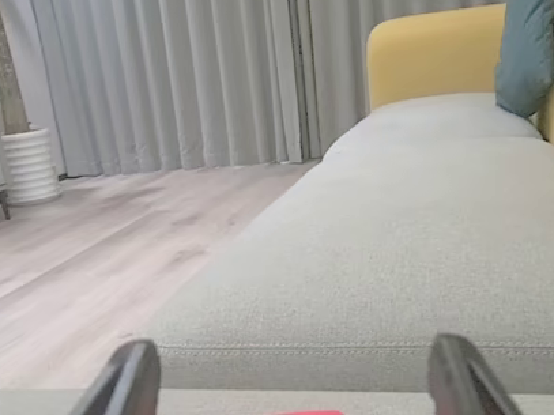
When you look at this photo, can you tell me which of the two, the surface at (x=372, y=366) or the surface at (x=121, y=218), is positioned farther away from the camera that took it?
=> The surface at (x=121, y=218).
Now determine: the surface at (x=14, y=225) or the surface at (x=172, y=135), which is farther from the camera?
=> The surface at (x=172, y=135).
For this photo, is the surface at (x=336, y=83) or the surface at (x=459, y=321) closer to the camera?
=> The surface at (x=459, y=321).
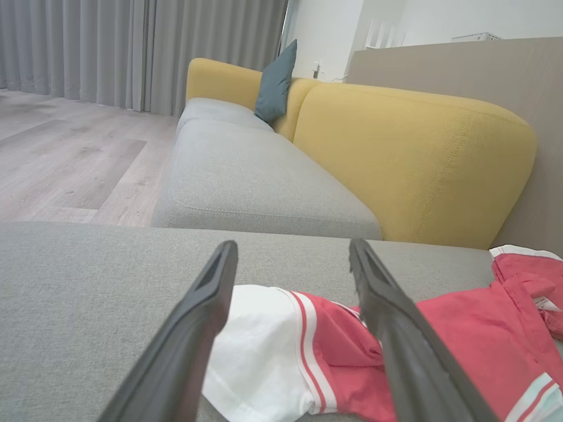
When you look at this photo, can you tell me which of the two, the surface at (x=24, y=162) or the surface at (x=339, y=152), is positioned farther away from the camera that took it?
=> The surface at (x=24, y=162).
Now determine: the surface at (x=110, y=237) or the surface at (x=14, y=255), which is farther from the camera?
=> The surface at (x=110, y=237).
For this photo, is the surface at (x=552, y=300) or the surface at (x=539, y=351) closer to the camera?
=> The surface at (x=539, y=351).
